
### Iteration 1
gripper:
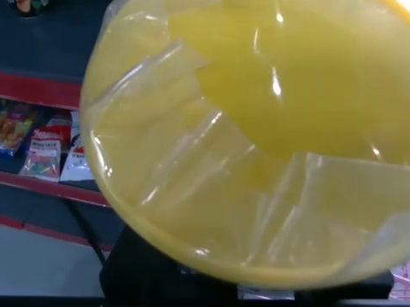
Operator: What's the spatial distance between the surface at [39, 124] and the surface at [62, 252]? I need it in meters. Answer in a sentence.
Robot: In the real scene, the surface at [39, 124] and the surface at [62, 252] are separated by 0.562 m, point to point.
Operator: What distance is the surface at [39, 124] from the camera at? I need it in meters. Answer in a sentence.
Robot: From where the picture was taken, the surface at [39, 124] is about 0.901 m away.
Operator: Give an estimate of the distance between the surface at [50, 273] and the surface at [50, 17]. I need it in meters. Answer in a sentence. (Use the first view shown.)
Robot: The estimated distance from the surface at [50, 17] to the surface at [50, 273] is 1.000 m.

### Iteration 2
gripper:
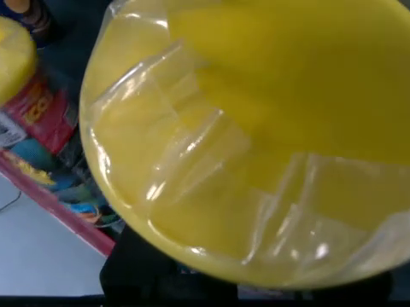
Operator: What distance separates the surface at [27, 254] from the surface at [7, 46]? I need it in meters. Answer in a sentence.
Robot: The distance from the surface at [27, 254] to the surface at [7, 46] is 1.334 m.
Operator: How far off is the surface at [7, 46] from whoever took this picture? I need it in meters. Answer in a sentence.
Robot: The surface at [7, 46] lies at roughly 0.131 m from the camera.
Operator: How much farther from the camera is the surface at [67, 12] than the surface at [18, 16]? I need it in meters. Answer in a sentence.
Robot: The extra depth of the surface at [67, 12] over the surface at [18, 16] is 0.100 m.

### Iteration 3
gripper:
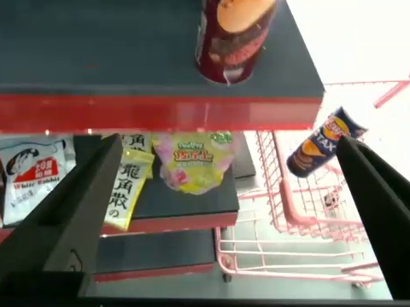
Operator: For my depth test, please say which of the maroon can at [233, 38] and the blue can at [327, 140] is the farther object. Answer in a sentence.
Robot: Of the maroon can at [233, 38] and the blue can at [327, 140], the camera is farther from the blue can.
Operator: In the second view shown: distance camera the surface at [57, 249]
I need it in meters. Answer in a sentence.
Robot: The estimated depth of the surface at [57, 249] from the camera is 1.183 m.
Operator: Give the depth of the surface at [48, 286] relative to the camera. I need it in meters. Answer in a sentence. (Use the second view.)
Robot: Relative to the camera, the surface at [48, 286] sits at a depth of 1.126 m.
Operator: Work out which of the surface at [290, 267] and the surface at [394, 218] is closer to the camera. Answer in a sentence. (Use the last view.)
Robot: Of the two, the surface at [290, 267] and the surface at [394, 218], the one nearest the camera is the surface at [394, 218].
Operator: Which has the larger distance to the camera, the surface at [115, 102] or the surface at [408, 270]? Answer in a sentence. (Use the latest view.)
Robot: Checking the surface at [115, 102] against the surface at [408, 270], the farther from the camera turns out to be the surface at [115, 102].
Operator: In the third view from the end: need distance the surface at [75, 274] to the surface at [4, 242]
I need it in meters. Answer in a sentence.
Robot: Between the surface at [75, 274] and the surface at [4, 242], the distance is 0.361 m.
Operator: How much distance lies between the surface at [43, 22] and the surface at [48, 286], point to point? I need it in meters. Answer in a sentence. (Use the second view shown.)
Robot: The surface at [43, 22] and the surface at [48, 286] are 1.077 m apart.
